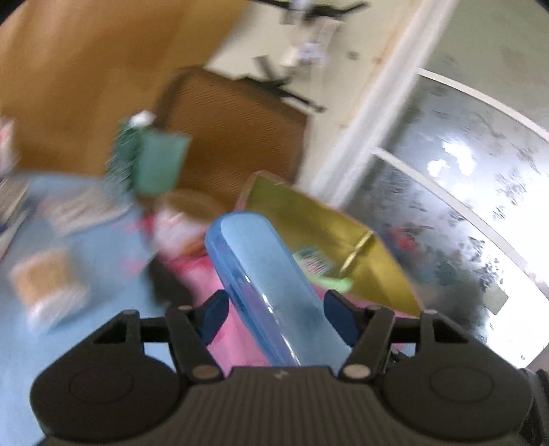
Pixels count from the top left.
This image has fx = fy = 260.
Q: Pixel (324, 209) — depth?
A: about 54.4 centimetres
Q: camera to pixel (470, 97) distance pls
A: about 42.0 centimetres
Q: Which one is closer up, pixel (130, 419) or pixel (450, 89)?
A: pixel (130, 419)
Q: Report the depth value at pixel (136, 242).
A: about 27.7 centimetres
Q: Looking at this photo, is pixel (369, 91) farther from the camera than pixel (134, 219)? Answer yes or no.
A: yes
